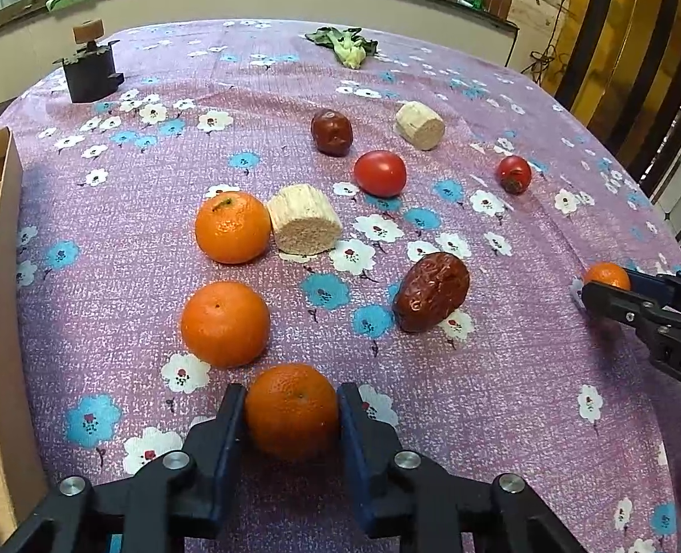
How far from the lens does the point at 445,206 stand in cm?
22.4

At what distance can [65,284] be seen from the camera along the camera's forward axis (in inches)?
5.40

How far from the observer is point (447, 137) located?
0.29m

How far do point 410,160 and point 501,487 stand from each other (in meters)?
0.23

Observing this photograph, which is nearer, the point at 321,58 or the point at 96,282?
the point at 96,282

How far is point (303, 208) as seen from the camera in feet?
0.51

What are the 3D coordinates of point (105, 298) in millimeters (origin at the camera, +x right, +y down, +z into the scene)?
(-108, 9, 138)

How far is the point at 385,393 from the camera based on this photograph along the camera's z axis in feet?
0.45

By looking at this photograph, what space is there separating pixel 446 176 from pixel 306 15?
1187 millimetres

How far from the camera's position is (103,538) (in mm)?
50

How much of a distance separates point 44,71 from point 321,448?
5.572 feet

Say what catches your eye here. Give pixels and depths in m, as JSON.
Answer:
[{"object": "counter", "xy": [507, 385], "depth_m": 0.150}]

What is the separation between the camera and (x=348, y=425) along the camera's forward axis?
0.314 feet

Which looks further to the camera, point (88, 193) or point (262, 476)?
point (88, 193)

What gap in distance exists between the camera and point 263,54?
388mm

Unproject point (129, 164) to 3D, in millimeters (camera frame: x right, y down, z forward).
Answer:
(-142, -81, 204)

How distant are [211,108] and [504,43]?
145.7 centimetres

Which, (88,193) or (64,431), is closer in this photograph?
(64,431)
